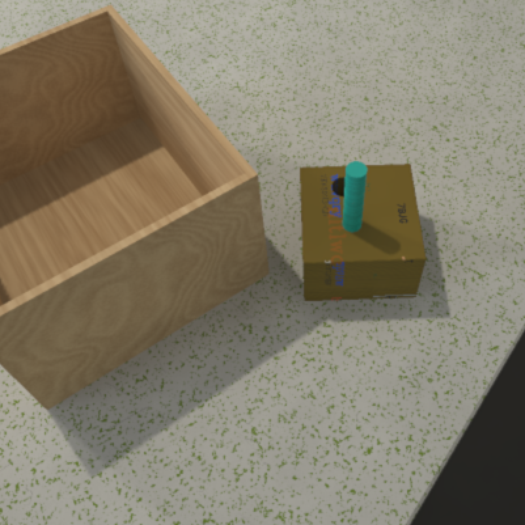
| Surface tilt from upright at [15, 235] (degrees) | 90° |
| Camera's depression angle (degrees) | 59° |
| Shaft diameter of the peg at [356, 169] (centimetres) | 1.2 cm |
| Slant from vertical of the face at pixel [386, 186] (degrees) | 90° |
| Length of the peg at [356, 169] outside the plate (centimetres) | 5.6 cm |
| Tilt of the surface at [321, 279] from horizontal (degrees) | 90° |
